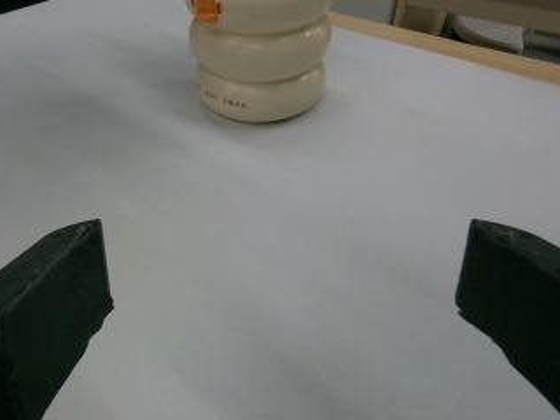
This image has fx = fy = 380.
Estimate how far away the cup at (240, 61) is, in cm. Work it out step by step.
Actual span ≈ 8.9 cm
Opposite edges: (196, 61), (322, 61)
Span in pixels = 322 - 196 = 126 px
Depth = focal length × actual span / span in pixels = 380 × 8.9 / 126 = 26.8 cm
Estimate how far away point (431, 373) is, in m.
0.158
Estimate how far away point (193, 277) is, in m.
0.194
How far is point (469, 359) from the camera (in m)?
0.161
